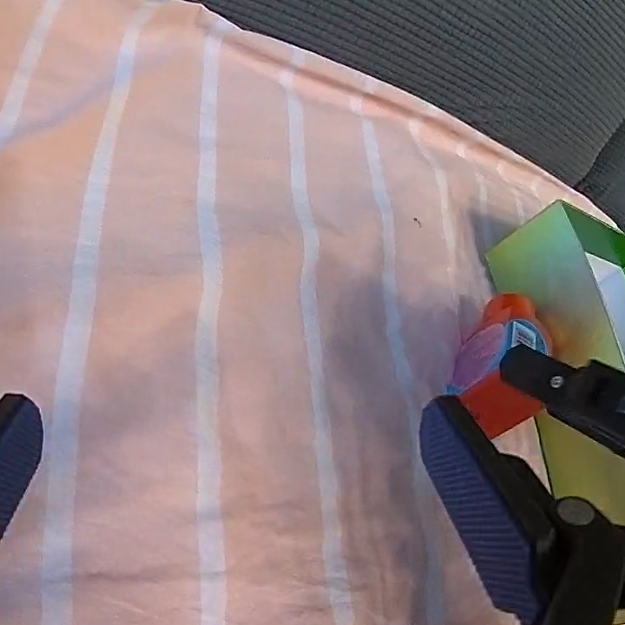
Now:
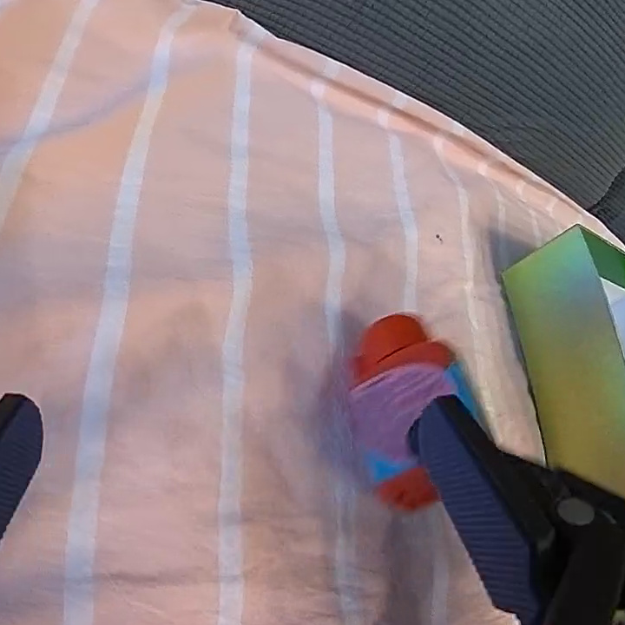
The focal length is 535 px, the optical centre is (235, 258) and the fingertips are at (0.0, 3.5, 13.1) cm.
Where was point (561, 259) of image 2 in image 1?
[545, 236]
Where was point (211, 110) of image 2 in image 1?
[178, 105]
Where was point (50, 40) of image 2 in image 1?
[14, 45]
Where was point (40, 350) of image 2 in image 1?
[11, 351]
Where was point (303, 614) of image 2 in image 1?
[289, 608]
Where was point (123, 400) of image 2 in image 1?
[97, 398]
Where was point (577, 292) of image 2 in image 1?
[564, 268]
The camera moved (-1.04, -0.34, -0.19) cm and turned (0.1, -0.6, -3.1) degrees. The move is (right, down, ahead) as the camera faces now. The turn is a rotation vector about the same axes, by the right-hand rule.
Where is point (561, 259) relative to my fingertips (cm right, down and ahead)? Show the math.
Match in image 1: (545, 236)
Lens distortion: too large to triangulate
Depth ~ 29.2 cm
Right of the camera ~ 20.6 cm
Down from the camera ~ 0.1 cm
From the fingertips = (right, down, depth) - fingertips = (20.6, 0.1, 29.2) - (0.0, 3.5, 13.1) = (20.6, -3.4, 16.1) cm
Would closing now pinch that exact spot? no
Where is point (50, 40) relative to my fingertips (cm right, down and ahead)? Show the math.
Match in image 1: (14, 45)
Lens distortion: too large to triangulate
Depth ~ 23.9 cm
Right of the camera ~ -9.2 cm
Down from the camera ~ -10.9 cm
From the fingertips = (right, down, depth) - fingertips = (-9.2, -10.9, 23.9) - (0.0, 3.5, 13.1) = (-9.2, -14.4, 10.8) cm
Would closing now pinch that exact spot? no
